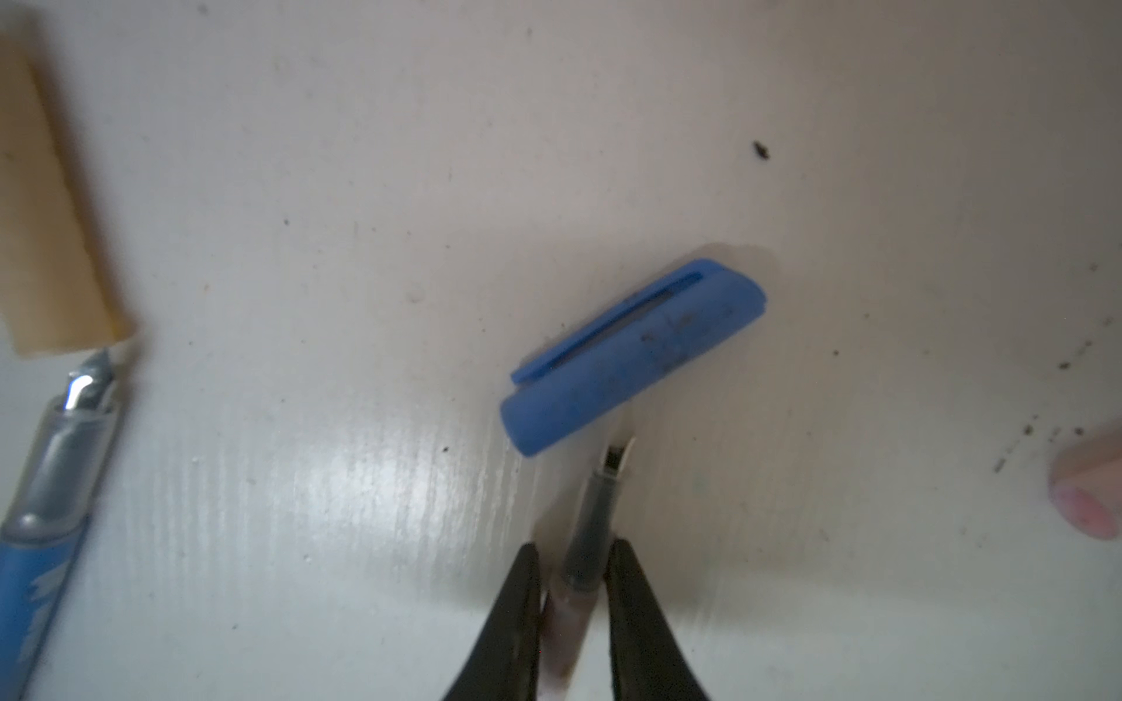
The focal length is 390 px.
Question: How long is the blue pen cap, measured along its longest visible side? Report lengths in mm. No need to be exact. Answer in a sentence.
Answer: It's 58 mm long.

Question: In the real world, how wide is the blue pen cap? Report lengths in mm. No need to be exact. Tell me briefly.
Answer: Looks like 18 mm.

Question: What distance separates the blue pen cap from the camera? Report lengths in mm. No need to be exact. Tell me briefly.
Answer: Looks like 79 mm.

